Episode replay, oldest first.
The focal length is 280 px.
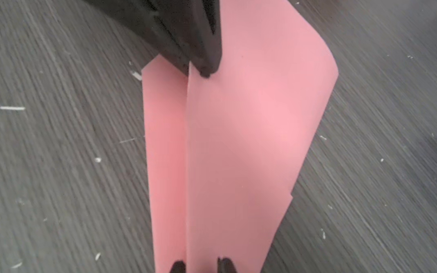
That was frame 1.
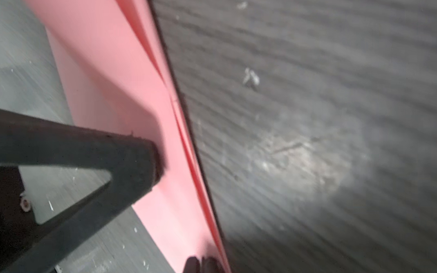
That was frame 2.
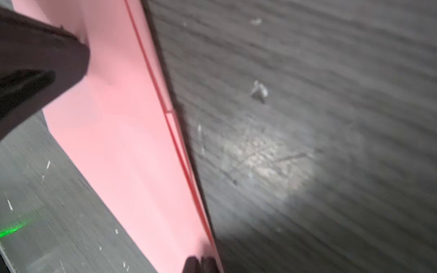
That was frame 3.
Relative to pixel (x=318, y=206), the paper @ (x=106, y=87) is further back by 3.6 cm.
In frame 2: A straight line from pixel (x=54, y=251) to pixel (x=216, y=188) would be 5.6 cm long.
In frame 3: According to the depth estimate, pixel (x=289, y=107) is 6.5 cm from the camera.
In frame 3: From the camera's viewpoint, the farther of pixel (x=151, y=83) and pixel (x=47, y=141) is pixel (x=47, y=141).
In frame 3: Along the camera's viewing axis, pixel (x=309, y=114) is 6.2 cm out.
